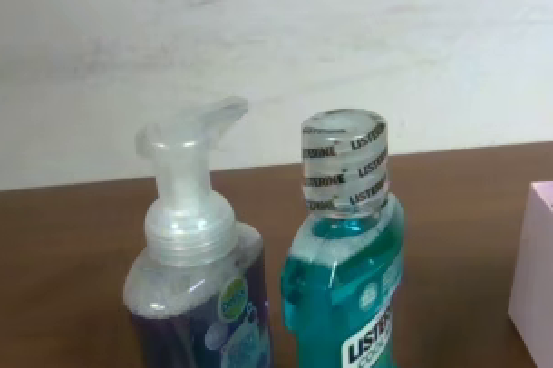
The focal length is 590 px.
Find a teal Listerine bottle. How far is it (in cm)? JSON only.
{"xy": [343, 267], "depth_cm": 21.1}
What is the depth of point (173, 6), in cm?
54.8
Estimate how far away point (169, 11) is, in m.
0.550
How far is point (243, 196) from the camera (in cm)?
56.8
